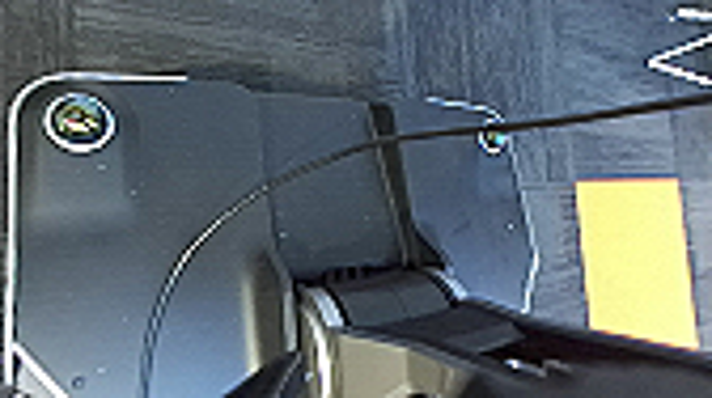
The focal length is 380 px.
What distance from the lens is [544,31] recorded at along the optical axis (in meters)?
1.127

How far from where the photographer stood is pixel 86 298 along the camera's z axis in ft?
1.099

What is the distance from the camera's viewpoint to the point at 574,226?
1.133 m

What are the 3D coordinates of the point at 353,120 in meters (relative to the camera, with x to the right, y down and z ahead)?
(0.004, -0.129, 0.552)

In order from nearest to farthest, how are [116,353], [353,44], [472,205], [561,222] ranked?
1. [116,353]
2. [472,205]
3. [353,44]
4. [561,222]

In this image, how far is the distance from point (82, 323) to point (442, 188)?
447 mm

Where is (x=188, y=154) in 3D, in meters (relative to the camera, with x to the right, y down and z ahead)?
(-0.171, -0.058, 0.399)

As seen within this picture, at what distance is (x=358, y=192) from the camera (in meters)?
0.517

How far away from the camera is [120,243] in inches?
13.96

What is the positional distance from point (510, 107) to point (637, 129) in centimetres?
65.1

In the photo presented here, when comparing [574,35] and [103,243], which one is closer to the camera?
[103,243]

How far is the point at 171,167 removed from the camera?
38.8 cm

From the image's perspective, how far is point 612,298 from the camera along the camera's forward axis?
1193 mm

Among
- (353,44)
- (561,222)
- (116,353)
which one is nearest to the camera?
(116,353)

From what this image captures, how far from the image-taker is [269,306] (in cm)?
39.9

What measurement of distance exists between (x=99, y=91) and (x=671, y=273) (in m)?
1.741

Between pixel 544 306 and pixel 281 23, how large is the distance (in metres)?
0.975

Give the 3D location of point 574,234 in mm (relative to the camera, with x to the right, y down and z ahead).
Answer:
(667, 76, 1130)

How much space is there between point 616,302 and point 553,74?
74.6 cm

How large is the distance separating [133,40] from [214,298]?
0.489 m

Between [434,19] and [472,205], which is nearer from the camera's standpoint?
[472,205]

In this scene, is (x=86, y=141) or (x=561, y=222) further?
(x=561, y=222)

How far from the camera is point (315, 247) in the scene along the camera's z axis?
467 mm
